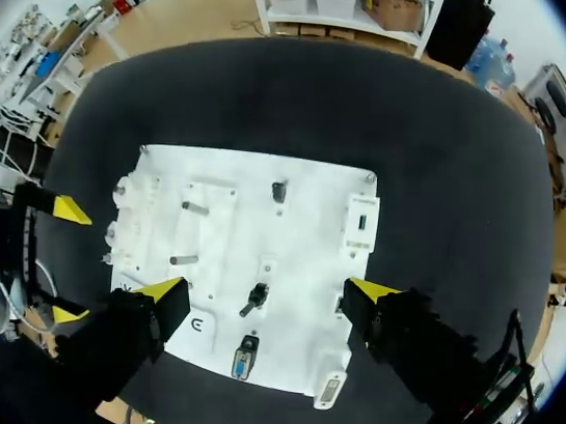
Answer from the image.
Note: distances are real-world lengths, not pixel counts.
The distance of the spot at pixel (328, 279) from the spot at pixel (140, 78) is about 45 centimetres.
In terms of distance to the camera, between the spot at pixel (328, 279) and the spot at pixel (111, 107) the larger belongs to the spot at pixel (111, 107).
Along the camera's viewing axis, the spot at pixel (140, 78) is 29 centimetres out.
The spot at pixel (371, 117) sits 23 centimetres from the camera.
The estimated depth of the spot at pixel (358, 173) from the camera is 21 centimetres.
